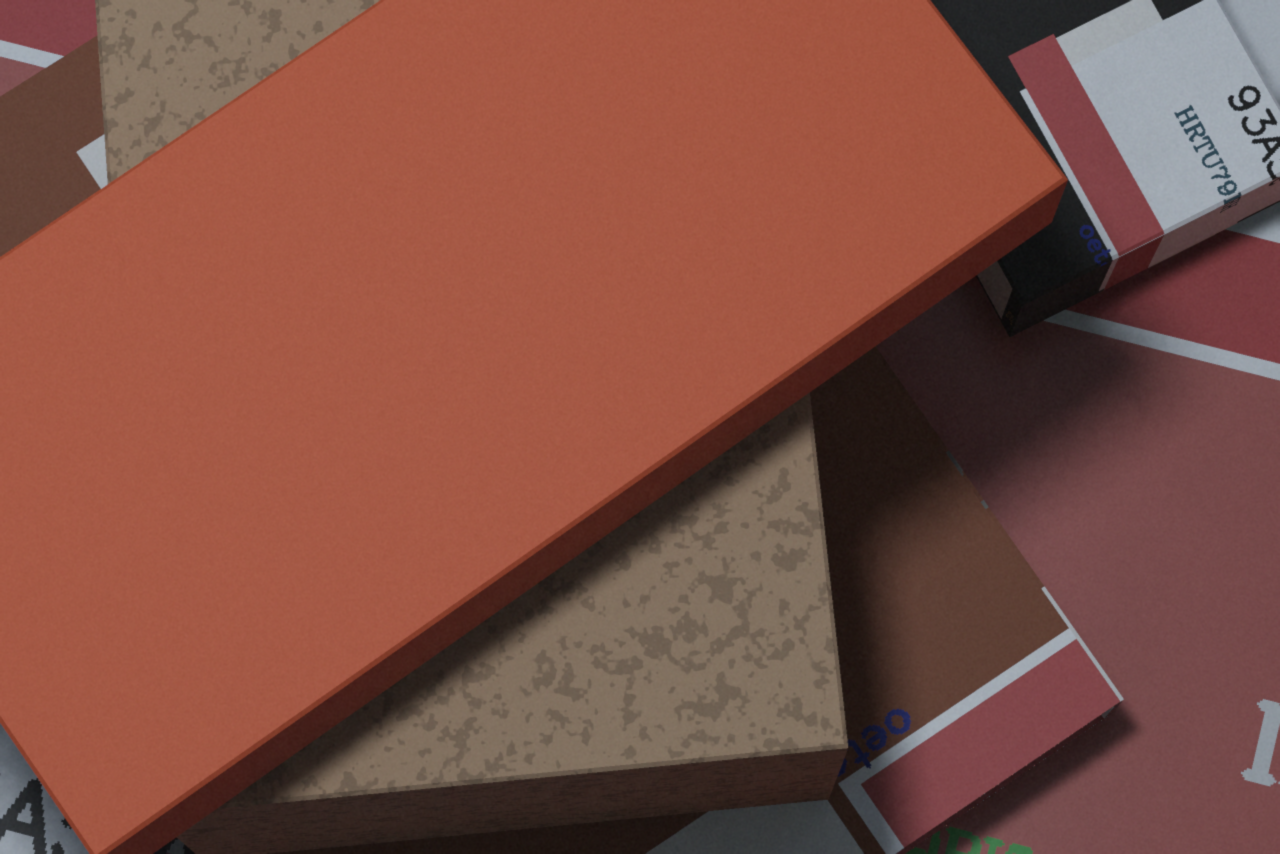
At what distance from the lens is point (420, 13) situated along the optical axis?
27.75 inches

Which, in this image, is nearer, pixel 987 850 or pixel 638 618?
pixel 638 618

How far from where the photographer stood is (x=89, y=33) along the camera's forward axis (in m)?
0.85

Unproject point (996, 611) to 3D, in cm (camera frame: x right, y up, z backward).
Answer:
(7.5, -3.9, -79.8)

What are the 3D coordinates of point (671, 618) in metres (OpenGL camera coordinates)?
(0.006, -0.036, -0.712)

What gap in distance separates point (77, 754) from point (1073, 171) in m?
0.26

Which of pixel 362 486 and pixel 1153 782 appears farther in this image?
pixel 1153 782

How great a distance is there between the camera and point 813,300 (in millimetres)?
693

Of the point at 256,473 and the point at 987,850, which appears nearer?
the point at 256,473

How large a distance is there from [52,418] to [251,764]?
0.07 meters

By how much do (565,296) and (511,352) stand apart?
0.01 metres

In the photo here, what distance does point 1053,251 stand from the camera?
808mm

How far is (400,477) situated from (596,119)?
0.251ft

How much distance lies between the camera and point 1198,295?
837 millimetres

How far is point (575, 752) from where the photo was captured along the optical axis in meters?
0.71

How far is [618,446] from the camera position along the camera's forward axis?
687 millimetres

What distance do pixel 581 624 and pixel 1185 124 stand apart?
19.3 cm

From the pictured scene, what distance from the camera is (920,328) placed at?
83.5 cm

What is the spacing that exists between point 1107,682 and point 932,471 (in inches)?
2.28

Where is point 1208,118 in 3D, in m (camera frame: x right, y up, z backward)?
(0.123, 0.067, -0.814)

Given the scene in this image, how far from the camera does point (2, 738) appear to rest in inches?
32.16
